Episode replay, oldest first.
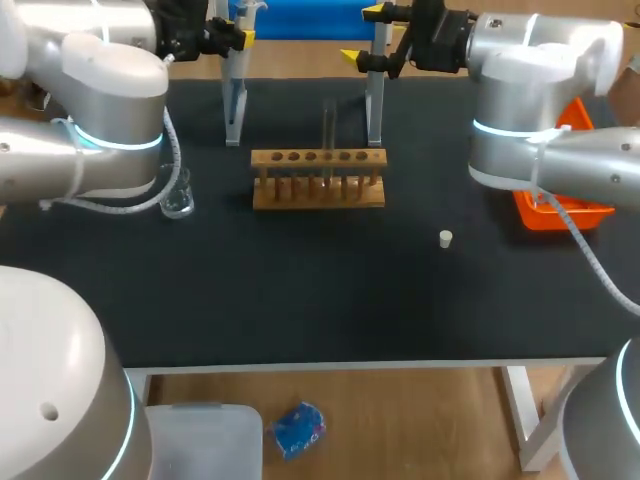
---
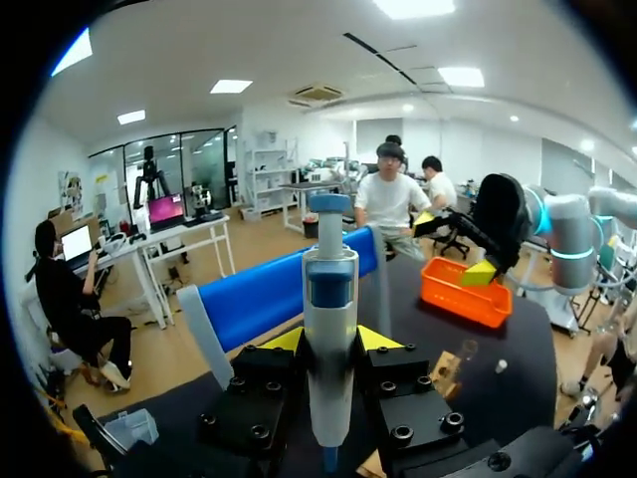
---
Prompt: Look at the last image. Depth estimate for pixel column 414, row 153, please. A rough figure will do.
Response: 4.8 metres

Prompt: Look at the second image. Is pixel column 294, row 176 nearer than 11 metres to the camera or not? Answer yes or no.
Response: yes

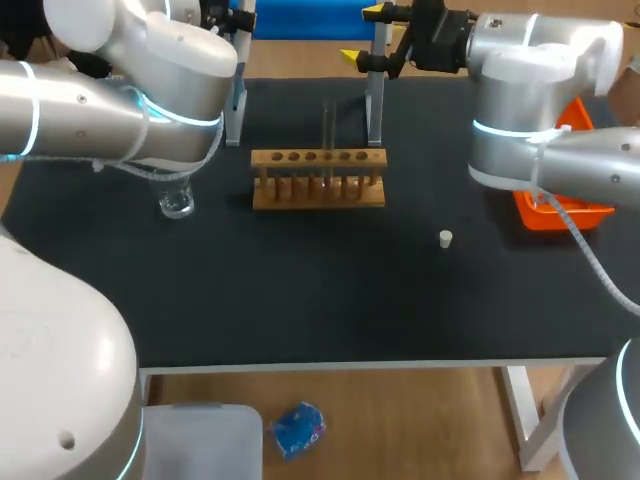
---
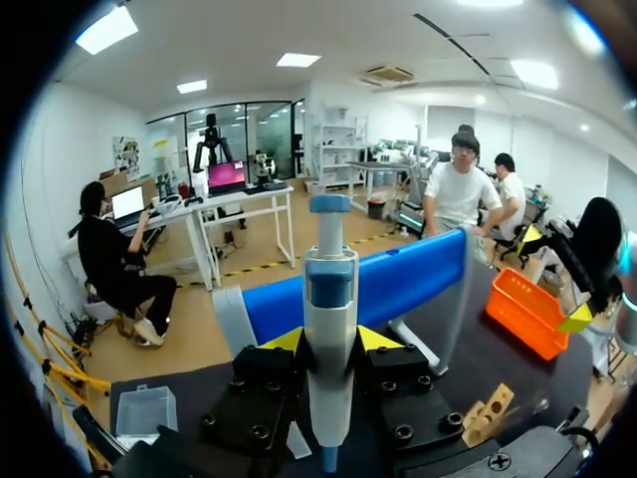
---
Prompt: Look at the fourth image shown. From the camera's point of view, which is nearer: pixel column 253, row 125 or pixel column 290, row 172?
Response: pixel column 253, row 125

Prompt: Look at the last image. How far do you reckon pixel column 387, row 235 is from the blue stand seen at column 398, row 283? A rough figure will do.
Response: 2.5 metres

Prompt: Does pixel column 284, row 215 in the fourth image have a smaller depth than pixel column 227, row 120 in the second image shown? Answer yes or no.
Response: yes

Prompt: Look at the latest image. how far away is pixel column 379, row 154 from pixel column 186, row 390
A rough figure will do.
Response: 3.8 metres

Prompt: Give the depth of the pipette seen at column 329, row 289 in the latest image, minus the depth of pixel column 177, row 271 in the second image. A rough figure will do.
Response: -2.1 metres

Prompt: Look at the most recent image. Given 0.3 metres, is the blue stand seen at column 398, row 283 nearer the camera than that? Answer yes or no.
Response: yes

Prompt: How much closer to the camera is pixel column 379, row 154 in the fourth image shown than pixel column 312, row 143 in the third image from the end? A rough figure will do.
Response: 1.8 metres

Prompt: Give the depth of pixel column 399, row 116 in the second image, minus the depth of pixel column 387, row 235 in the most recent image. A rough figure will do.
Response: 1.9 metres

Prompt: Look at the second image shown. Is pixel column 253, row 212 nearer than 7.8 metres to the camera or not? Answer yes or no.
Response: yes

